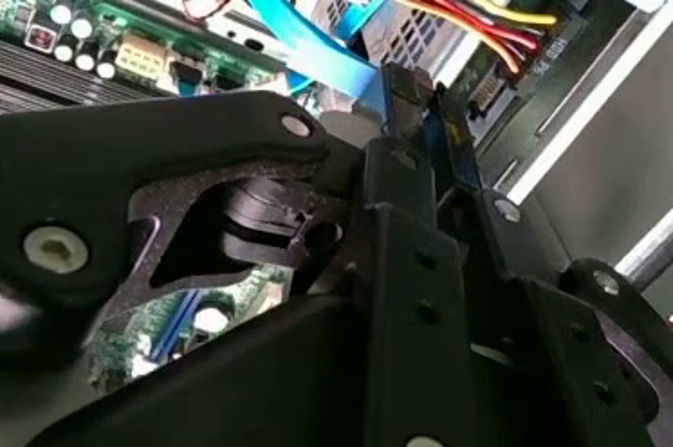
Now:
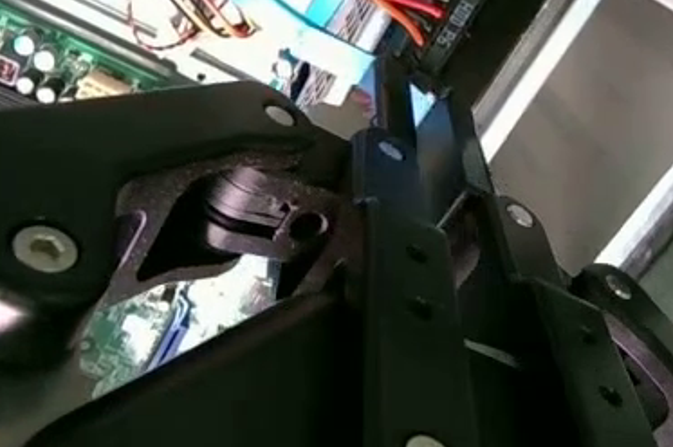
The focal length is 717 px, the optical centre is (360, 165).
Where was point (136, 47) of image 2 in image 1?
[170, 9]
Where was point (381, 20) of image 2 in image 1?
[473, 47]
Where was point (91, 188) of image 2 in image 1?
on the gripper
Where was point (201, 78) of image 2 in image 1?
[230, 36]
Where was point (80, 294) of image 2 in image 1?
on the gripper
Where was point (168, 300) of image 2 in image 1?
hidden
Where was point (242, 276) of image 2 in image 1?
hidden
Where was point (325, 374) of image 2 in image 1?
on the gripper
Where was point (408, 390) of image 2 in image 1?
on the gripper
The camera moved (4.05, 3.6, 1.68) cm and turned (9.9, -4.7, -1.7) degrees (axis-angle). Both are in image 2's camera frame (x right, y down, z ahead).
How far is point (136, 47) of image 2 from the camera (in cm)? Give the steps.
Match in image 1: (170, 9)
Lens distortion: small
With the camera's turn undone = (170, 9) rotated by (-9.9, 4.7, 1.7) degrees = (238, 132)
Parallax in x = 238 - 136 = 102 px
Pixels from centre = 238 - 360 = -122 px
Depth = (focal length * move right - pixels from centre * move ahead) / parallax = (717 * 4.05 - (-122) * 1.68) / 102 = (2903.85 - (-204.96)) / 102 = 3108.81 / 102 = 30.5 cm
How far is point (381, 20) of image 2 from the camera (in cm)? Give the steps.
Match in image 1: (473, 47)
Lens distortion: small
With the camera's turn undone = (473, 47) rotated by (-9.9, 4.7, 1.7) degrees = (534, 175)
Parallax in y = 175 - 20 = 155 px
Pixels from centre = 175 - 165 = 10 px
Depth = (focal length * move down - pixels from centre * move ahead) / parallax = (717 * 3.6 - 10 * 1.68) / 155 = (2581.2 - 16.8) / 155 = 2564.4 / 155 = 16.5 cm
